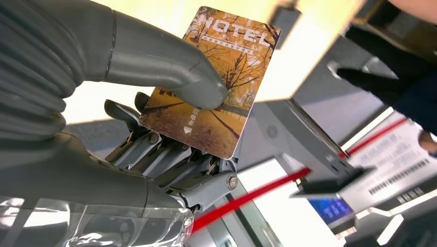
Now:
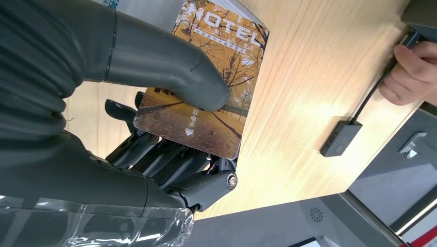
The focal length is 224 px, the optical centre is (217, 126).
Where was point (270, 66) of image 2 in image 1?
out of view
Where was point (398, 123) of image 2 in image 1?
[342, 20]
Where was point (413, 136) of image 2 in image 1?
[368, 61]
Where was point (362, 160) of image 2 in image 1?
[305, 62]
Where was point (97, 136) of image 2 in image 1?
out of view
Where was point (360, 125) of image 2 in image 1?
[301, 13]
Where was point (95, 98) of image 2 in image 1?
out of view
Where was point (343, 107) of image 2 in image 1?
out of view
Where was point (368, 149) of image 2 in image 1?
[312, 49]
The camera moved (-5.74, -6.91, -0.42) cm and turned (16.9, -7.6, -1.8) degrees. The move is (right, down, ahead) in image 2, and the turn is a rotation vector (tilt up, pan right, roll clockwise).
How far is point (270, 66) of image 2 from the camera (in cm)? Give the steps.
Same point in image 1: out of view, so can't triangulate
Estimated depth ~ 25.1 cm
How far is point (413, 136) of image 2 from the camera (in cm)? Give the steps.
Same point in image 1: (368, 61)
Lens distortion: small
Corrected for the turn = (368, 61) rotated by (-16.9, 7.6, 1.8) degrees = (409, 131)
Disparity in y = 131 - 136 = -5 px, too small to triangulate
Estimated depth ~ 264.2 cm
